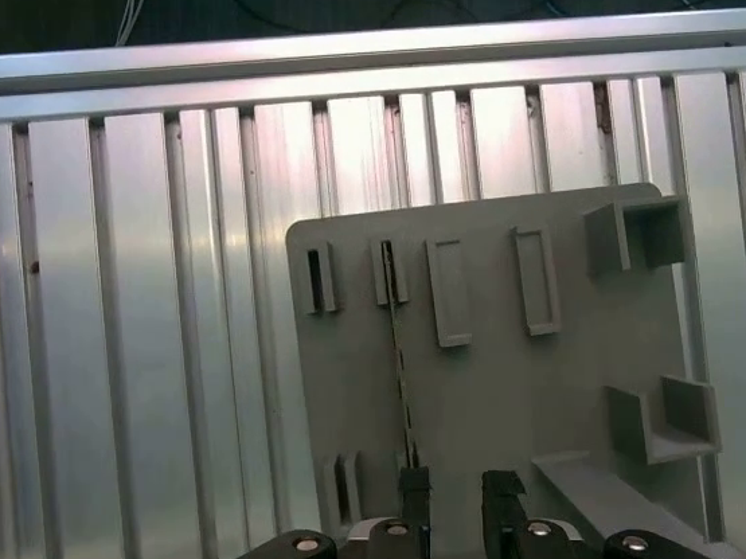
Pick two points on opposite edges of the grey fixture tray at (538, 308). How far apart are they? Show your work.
True span ≈ 20.4 cm
Edge pixels: (309, 416), (683, 369)
Apparent span = sqrt((683 - 309)^2 + (416 - 369)^2) = 377 px
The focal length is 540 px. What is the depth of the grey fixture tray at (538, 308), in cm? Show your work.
Depth = focal length * true span / apparent span = 540 * 20.4 / 377 = 29.2 cm
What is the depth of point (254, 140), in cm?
29.4
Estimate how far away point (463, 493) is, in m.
0.282
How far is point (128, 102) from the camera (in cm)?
28.5
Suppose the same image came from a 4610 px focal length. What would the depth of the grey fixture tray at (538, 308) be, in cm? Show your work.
Depth = focal length * true span / apparent span = 4610 * 20.4 / 377 = 249.5 cm
